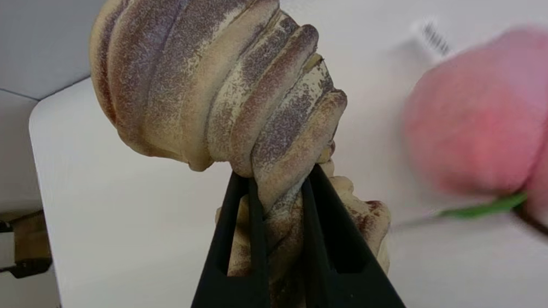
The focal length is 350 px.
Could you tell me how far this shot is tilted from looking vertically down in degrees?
approx. 16 degrees
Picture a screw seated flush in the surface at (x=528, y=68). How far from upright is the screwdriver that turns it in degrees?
approx. 31 degrees
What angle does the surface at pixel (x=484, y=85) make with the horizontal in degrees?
approx. 29 degrees
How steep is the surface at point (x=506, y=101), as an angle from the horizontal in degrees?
approx. 10 degrees
